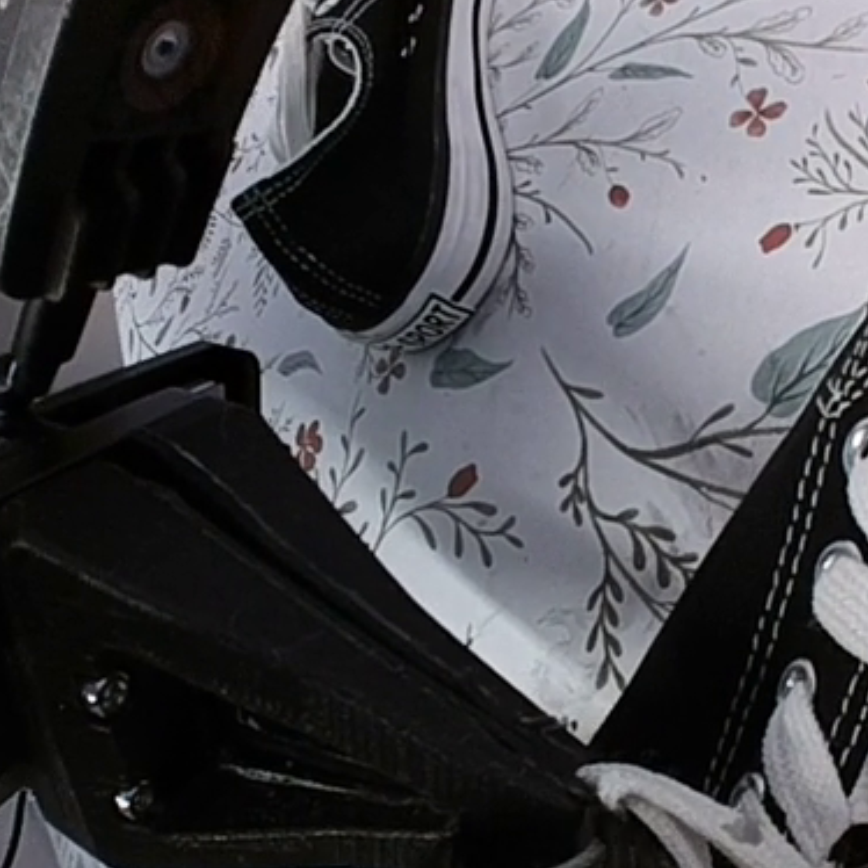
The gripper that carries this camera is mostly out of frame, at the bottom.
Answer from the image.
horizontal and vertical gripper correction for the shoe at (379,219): left 0.040 meters, up 0.060 meters
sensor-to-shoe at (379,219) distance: 0.195 meters
